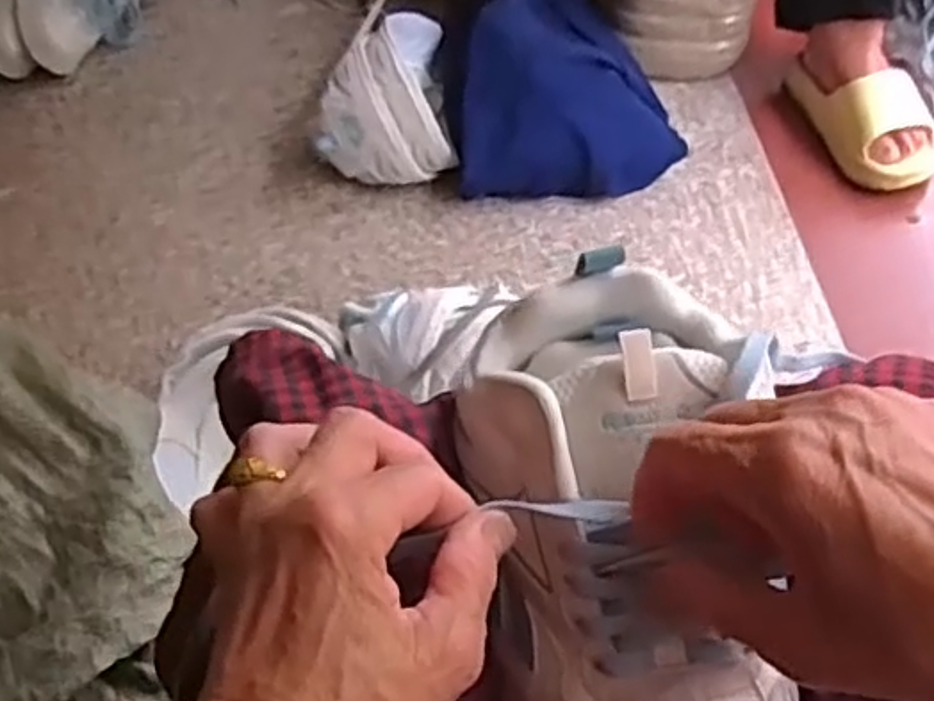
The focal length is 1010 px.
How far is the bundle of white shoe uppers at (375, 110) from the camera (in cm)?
116.6
